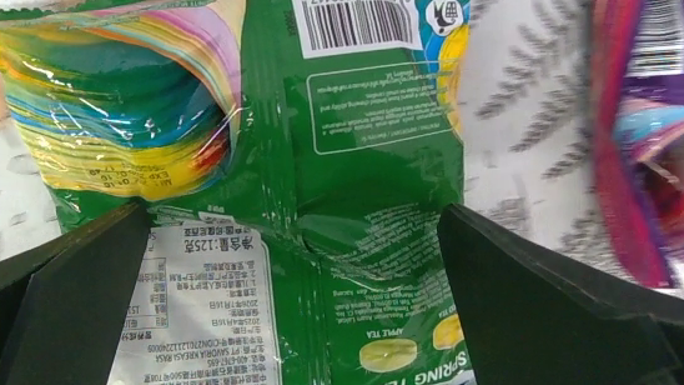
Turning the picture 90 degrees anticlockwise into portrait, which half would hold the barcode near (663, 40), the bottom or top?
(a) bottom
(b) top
(b) top
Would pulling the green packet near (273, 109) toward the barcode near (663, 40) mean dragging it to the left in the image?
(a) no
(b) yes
(a) no
